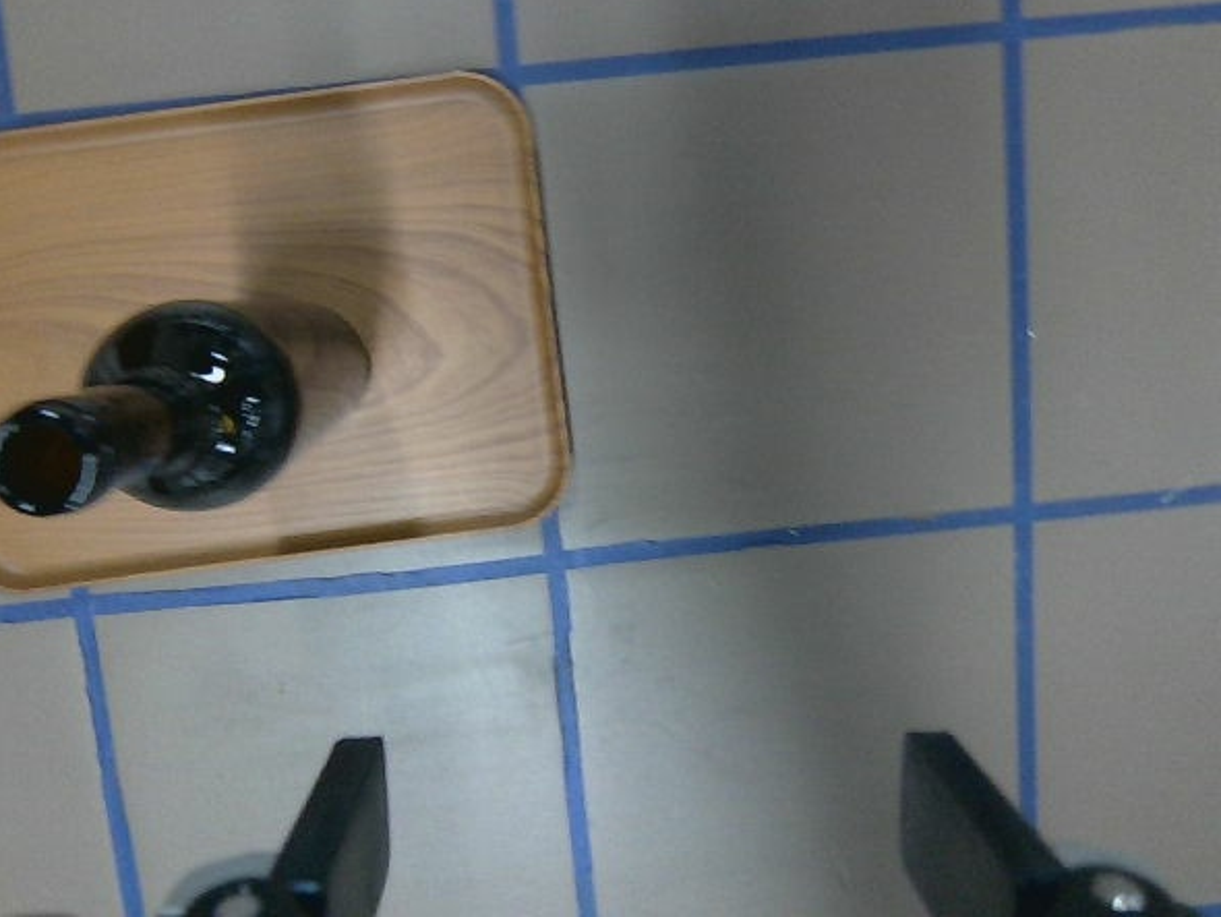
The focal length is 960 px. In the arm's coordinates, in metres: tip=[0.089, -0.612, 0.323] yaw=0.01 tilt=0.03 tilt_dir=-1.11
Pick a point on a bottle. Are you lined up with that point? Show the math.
Bottle: pixel (183, 419)
Spot straight below the gripper: (582, 453)
Gap right in the picture ~ -0.124 m
Gap up in the picture ~ 0.043 m
Picture right, in the arm's axes = (cos(yaw), sin(yaw)) = (cos(0.01), sin(0.01)) = (1.000, 0.010)
Picture up, in the arm's axes = (-sin(yaw), cos(yaw)) = (-0.010, 1.000)
Move = gap right * picture right + gap up * picture up = -0.124 * (1.000, 0.010) + 0.043 * (-0.010, 1.000) = (-0.124, 0.042) m
Goal = tip + move = (0.089, -0.612) + (-0.124, 0.042) = (-0.035, -0.570) m
Distance to move = sqrt((-0.124)**2 + 0.042**2) = 0.131 m
Lined up (within 0.02 m)? 0.131 >= 0.02, so no
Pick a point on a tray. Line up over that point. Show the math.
Tray: pixel (381, 201)
Spot straight below the gripper: (582, 453)
Gap right in the picture ~ -0.097 m
Gap up in the picture ~ 0.125 m
Picture right, in the arm's axes = (cos(yaw), sin(yaw)) = (cos(0.01), sin(0.01)) = (1.000, 0.010)
Picture up, in the arm's axes = (-sin(yaw), cos(yaw)) = (-0.010, 1.000)
Move = gap right * picture right + gap up * picture up = -0.097 * (1.000, 0.010) + 0.125 * (-0.010, 1.000) = (-0.098, 0.124) m
Goal = tip + move = (0.089, -0.612) + (-0.098, 0.124) = (-0.009, -0.488) m
Distance to move = sqrt((-0.098)**2 + 0.124**2) = 0.158 m
Lined up to begin with (within 0.02 m)? 0.158 >= 0.02, so no
